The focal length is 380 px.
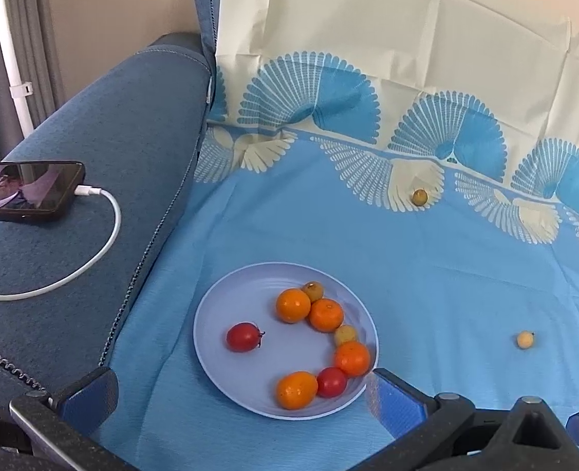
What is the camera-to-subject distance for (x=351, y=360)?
35.6cm

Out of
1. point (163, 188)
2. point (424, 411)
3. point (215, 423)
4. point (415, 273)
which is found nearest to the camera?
point (424, 411)

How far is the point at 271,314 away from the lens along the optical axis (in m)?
0.408

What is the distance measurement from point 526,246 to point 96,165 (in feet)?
2.200

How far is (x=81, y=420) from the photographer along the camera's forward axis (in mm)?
92

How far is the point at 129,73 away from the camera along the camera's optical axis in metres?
0.515

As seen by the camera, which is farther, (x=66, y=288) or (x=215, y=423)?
(x=215, y=423)

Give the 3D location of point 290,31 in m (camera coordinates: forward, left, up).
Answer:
(0.598, -0.010, 0.355)

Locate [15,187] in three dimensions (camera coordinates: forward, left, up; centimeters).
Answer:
(26.6, 23.2, 4.9)

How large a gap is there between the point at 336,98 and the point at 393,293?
36.1cm

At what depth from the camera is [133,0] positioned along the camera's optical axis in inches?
28.20

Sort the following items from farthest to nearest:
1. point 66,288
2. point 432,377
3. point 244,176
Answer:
point 244,176 → point 432,377 → point 66,288

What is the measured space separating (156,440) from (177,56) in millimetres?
602

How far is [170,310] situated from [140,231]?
3.61 inches

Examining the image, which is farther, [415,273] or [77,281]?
[415,273]

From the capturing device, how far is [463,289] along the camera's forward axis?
19.55 inches

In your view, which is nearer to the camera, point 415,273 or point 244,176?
point 415,273

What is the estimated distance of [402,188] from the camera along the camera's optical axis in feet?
2.067

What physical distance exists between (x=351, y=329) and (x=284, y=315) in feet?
0.237

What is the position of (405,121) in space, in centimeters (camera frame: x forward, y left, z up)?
(66.5, -21.6, 21.3)

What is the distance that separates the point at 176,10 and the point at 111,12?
0.166m

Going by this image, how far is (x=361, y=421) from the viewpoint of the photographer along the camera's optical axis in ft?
1.100

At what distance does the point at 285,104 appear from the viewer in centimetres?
63.6
